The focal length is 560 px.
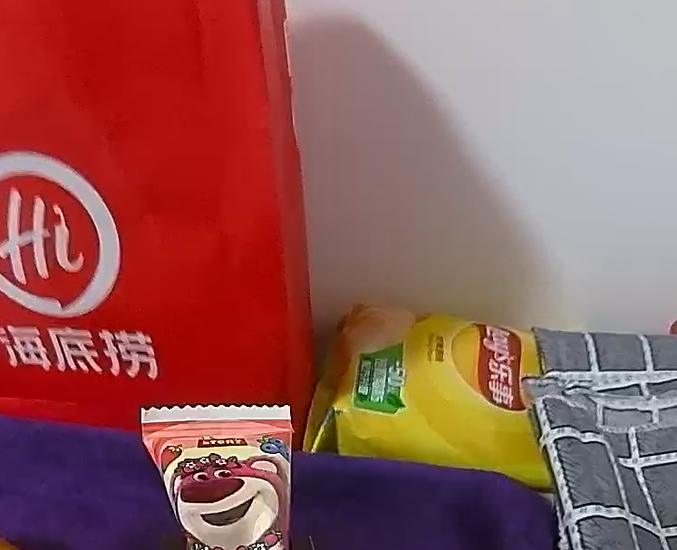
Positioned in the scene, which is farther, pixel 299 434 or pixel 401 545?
pixel 299 434

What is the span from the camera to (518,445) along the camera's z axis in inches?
11.04

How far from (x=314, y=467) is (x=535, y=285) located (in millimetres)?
197

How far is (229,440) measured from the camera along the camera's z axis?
123 mm

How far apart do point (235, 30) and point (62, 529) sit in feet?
0.848

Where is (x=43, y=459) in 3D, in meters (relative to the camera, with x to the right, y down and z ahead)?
(-0.170, 0.102, 0.277)

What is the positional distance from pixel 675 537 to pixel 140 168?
0.302 metres

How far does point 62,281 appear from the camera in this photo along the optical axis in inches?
9.15

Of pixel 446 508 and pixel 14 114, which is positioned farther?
pixel 446 508

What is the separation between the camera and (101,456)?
0.274 metres

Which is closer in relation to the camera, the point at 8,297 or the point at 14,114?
the point at 14,114

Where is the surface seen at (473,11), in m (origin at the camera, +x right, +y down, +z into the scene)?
(0.080, -0.150, 0.284)

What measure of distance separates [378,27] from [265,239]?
15.6 centimetres

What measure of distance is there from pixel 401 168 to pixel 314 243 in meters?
0.073

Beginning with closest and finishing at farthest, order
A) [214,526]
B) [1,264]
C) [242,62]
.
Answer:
[214,526], [242,62], [1,264]

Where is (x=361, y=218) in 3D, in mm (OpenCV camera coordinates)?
(14, -35, 347)

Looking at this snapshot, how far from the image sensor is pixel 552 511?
0.257m

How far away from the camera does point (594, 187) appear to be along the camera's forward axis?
329mm

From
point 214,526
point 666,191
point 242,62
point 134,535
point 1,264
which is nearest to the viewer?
point 214,526

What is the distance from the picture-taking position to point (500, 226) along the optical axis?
0.346m

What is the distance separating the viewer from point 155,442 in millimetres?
121

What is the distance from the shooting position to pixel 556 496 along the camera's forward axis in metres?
0.225
